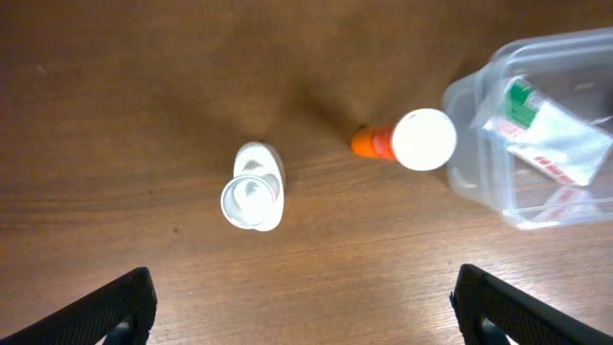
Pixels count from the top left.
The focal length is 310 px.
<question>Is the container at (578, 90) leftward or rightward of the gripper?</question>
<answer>right</answer>
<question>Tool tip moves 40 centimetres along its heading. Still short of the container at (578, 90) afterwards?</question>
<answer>No.</answer>
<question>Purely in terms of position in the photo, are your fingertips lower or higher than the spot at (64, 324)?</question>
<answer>Higher.</answer>
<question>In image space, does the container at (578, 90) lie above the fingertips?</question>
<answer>Yes.</answer>
